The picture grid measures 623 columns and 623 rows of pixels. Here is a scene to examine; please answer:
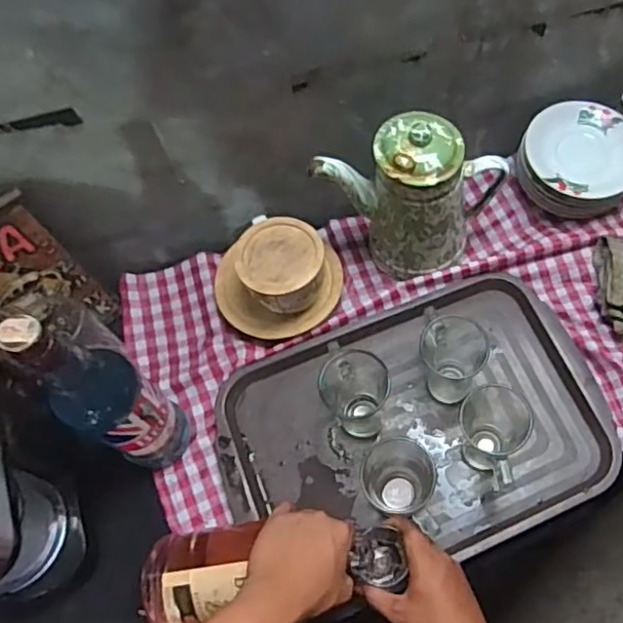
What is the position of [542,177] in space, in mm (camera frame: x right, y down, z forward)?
(290, -168, 733)

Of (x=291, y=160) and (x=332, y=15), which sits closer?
(x=332, y=15)

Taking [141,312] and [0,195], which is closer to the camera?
[0,195]

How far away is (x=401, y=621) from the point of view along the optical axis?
1.794ft

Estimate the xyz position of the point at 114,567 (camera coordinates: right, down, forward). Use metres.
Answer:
(-0.202, 0.273, 0.695)

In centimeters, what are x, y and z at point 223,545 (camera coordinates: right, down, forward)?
(-8.5, 24.3, 65.5)

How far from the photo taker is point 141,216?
2.543ft

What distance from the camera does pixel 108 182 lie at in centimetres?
72.8

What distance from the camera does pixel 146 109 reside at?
65.2cm

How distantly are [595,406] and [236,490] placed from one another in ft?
1.405

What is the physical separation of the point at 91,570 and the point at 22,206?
15.24 inches

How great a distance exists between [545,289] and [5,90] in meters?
0.607

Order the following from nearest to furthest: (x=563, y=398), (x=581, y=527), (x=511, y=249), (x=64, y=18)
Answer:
(x=64, y=18) < (x=563, y=398) < (x=511, y=249) < (x=581, y=527)

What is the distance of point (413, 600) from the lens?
21.62 inches

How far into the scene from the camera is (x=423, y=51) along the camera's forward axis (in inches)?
26.11

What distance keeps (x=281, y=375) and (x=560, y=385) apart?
343 mm

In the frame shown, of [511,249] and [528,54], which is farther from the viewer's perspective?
[511,249]

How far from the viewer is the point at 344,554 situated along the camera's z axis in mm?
560

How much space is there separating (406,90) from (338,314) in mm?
276

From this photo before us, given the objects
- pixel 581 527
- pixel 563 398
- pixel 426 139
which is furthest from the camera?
pixel 581 527

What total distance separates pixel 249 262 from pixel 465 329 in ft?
0.872

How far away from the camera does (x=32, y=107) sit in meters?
0.626

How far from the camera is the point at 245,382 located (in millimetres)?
766
